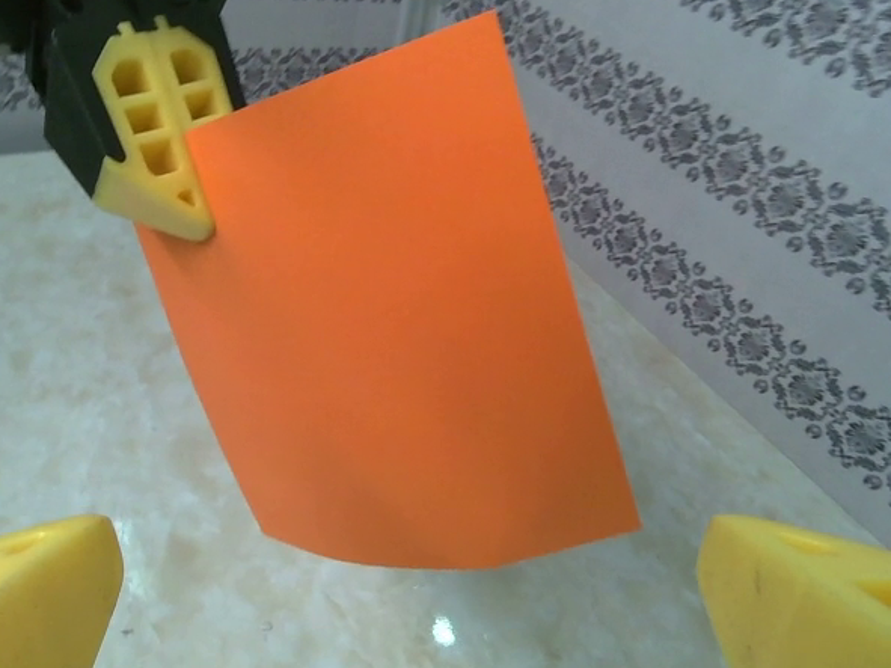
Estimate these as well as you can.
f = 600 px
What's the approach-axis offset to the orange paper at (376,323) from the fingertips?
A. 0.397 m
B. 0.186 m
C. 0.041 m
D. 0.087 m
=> D. 0.087 m
